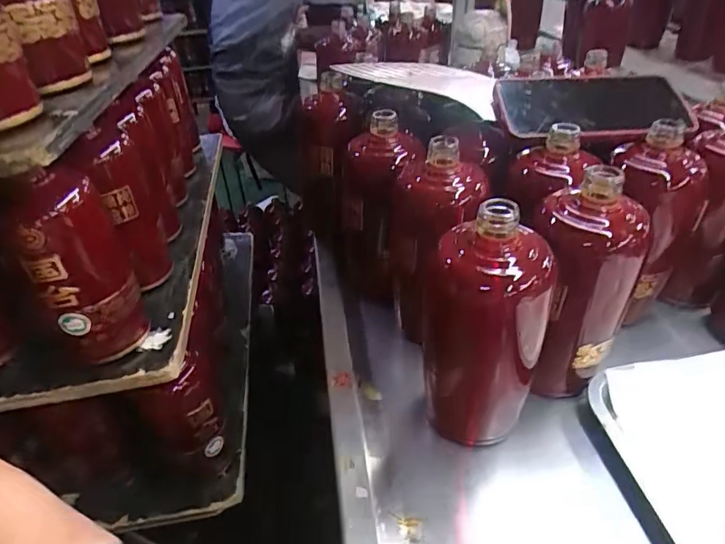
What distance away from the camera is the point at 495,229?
1.014ft

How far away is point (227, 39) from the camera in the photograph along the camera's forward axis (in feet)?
4.543

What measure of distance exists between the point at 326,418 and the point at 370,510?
1.030m

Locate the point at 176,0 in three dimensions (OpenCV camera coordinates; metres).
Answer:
(-0.924, -1.346, 2.413)

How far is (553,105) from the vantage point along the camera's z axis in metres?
0.452

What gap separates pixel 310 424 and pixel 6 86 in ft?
3.836

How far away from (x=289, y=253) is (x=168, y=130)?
2.652 ft

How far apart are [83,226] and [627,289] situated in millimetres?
425

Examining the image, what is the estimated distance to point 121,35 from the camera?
1.858ft

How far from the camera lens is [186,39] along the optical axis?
234.5 centimetres

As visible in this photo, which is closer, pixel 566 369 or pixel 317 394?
pixel 566 369

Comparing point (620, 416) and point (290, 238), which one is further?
point (290, 238)

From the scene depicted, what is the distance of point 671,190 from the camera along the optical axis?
0.429 meters

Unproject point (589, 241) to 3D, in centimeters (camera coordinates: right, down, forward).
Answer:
(15.7, -2.1, 34.7)

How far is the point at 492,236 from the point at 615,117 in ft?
0.833

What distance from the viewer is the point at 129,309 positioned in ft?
1.452

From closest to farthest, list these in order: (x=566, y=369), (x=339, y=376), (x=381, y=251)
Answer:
1. (x=566, y=369)
2. (x=339, y=376)
3. (x=381, y=251)

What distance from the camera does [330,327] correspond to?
1.958 feet

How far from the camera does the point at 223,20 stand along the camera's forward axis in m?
1.383

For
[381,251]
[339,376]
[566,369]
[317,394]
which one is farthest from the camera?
[317,394]

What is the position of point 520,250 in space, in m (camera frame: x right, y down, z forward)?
(0.098, -0.014, 0.312)

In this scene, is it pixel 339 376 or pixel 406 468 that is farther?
pixel 339 376

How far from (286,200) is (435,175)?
158.6 cm
